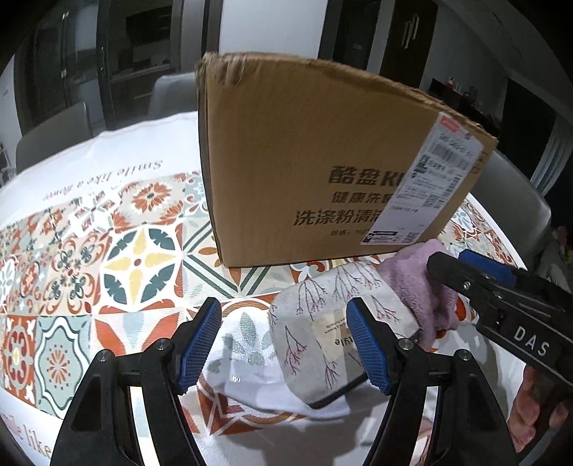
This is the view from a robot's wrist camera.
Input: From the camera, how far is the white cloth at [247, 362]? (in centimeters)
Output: Somewhere near 13.1 centimeters.
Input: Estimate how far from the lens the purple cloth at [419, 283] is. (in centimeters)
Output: 13.3 centimeters, roughly.
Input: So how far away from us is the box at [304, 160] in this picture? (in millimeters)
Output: It's about 107 millimeters away.
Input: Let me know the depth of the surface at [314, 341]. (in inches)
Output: Estimated at 4.7 inches.
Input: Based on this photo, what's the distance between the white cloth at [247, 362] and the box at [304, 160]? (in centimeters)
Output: About 12.9 centimeters, straight-line.
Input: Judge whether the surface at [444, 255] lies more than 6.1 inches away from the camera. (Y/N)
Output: N
